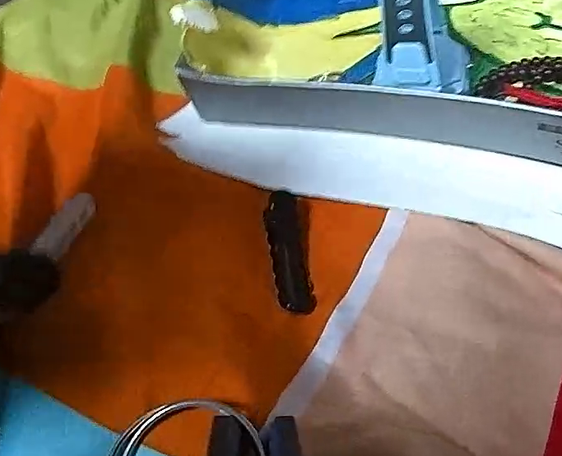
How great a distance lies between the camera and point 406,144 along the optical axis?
20.6 centimetres

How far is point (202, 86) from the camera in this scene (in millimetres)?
239

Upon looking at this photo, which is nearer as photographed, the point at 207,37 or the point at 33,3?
the point at 207,37

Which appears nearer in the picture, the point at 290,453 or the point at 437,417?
the point at 290,453

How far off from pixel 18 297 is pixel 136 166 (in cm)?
9.6

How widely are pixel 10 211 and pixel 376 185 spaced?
7.02 inches

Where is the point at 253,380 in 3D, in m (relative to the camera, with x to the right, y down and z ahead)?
(-0.008, 0.044, 0.141)

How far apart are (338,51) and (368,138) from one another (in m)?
0.080

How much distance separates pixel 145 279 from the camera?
0.567ft

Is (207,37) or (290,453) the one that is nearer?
(290,453)

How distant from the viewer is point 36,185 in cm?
25.1

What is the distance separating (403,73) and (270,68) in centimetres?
9.8

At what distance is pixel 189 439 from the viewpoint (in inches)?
4.70

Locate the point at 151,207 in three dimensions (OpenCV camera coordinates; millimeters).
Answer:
(-53, -9, 204)

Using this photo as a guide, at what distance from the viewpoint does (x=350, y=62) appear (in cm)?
25.7

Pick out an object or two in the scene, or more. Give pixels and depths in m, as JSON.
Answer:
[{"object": "tray", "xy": [505, 125], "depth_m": 0.176}]

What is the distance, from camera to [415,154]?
8.00 inches

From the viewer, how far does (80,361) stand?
0.470 ft
